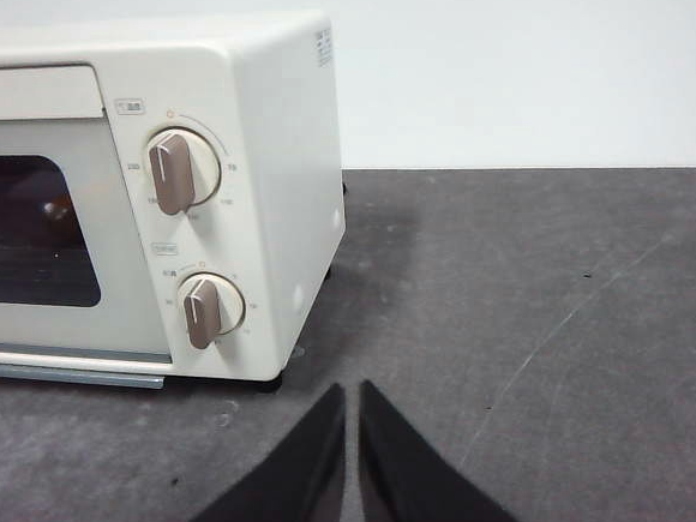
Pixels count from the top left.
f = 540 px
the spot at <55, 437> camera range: 31 cm
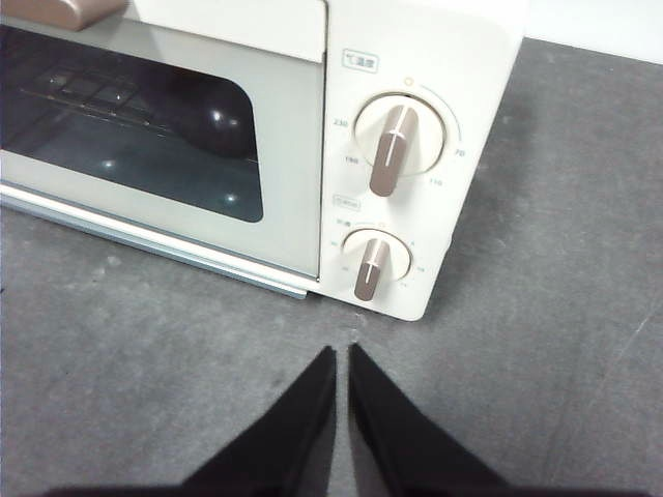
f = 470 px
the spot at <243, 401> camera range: 27 cm
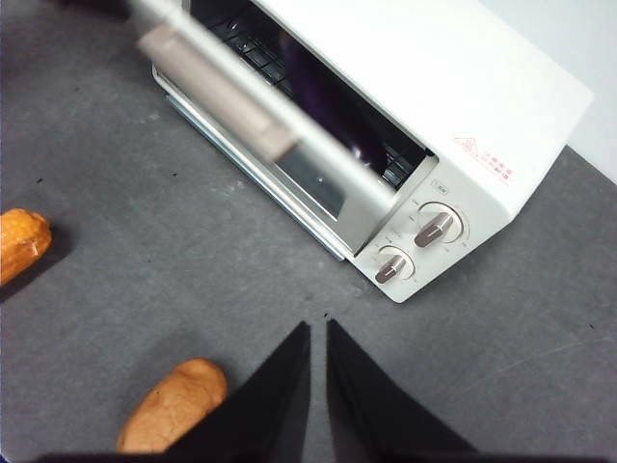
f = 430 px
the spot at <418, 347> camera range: 45 cm
